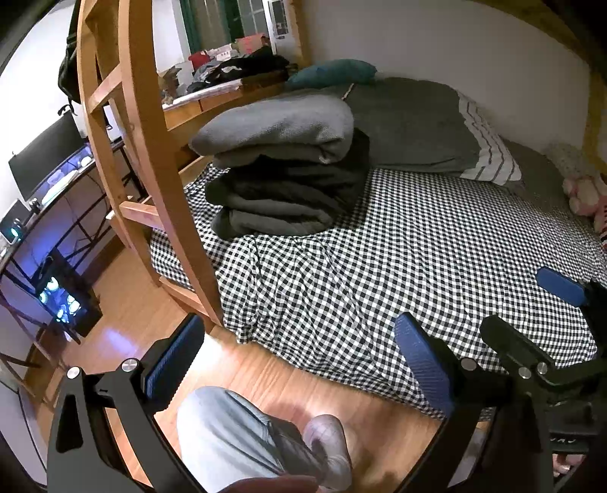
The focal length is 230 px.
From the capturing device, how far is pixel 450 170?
0.593 m

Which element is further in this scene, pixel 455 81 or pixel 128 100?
pixel 455 81

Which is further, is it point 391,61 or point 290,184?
point 391,61

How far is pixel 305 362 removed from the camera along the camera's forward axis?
453mm

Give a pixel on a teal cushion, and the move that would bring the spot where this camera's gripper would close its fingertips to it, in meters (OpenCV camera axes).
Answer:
(334,72), offset (0.148, -0.854, 0.696)

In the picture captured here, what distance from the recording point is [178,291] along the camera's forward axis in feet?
1.947

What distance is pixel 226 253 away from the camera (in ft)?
1.583

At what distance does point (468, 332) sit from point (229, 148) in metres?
0.518

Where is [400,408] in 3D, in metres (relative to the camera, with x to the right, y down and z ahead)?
(0.342, 0.534, 0.632)

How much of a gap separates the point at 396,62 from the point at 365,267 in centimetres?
127.9

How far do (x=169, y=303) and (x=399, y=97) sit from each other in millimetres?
1498

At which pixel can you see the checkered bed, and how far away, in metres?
(398, 258), 0.433 metres

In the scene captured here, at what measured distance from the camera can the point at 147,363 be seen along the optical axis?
77 millimetres

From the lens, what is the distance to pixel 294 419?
0.659 metres

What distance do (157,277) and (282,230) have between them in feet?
1.444

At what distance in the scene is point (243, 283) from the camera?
45.9 cm

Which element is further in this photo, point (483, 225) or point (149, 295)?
point (149, 295)

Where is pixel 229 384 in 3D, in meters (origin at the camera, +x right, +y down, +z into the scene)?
(-0.274, 0.494, 0.762)

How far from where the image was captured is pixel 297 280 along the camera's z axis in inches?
17.00
